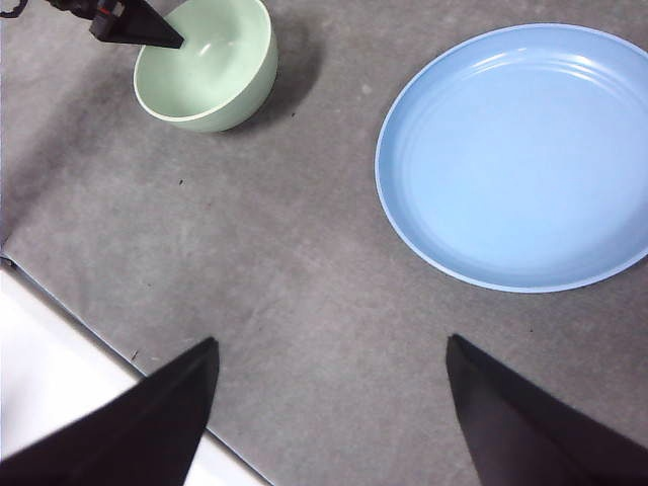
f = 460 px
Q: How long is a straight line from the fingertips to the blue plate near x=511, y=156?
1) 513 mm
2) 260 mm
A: 2)
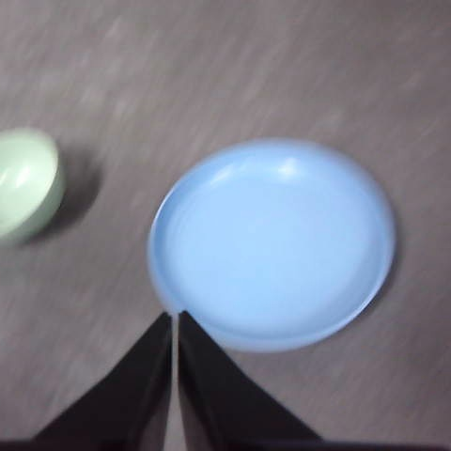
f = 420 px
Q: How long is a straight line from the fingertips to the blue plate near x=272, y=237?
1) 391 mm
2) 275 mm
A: 2)
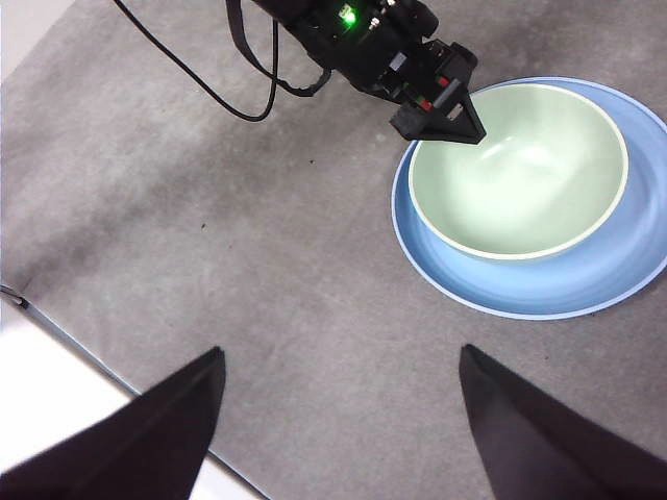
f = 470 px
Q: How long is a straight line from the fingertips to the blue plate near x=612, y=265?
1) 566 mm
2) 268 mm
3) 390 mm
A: 2)
